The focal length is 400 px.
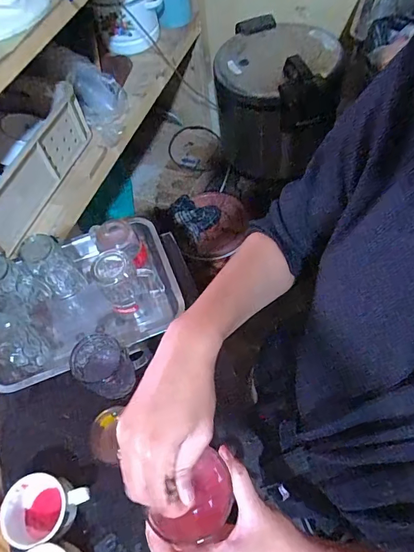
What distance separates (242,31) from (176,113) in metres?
0.522

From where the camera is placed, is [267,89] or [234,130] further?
[234,130]

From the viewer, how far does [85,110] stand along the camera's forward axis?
0.985 metres

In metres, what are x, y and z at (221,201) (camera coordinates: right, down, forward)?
(0.050, -0.255, 1.368)

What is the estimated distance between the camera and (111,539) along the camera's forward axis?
559 mm

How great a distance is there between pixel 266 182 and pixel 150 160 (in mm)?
595

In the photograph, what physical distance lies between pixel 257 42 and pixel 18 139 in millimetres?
763

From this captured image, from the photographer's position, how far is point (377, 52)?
3.145ft

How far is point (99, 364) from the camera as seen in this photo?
61.7 cm

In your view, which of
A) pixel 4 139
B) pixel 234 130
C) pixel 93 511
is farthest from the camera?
pixel 234 130

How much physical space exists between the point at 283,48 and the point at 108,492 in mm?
1196

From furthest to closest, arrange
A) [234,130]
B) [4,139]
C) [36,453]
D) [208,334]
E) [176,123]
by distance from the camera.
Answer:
[176,123] → [234,130] → [4,139] → [36,453] → [208,334]

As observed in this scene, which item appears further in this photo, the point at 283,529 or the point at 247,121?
the point at 247,121

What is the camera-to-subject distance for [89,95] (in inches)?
39.45

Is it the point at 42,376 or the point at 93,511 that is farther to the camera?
the point at 42,376

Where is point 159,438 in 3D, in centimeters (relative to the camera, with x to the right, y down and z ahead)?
(-3.1, 10.6, 25.9)

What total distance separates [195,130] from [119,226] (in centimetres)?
111.5

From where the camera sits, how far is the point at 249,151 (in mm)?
1267

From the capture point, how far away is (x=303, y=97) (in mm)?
1061

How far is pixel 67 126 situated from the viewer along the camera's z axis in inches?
37.02

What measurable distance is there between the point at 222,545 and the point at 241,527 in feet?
0.064

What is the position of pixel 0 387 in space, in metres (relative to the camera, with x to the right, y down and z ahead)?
(-0.332, 0.180, 0.641)

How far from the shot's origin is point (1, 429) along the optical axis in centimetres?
64.5
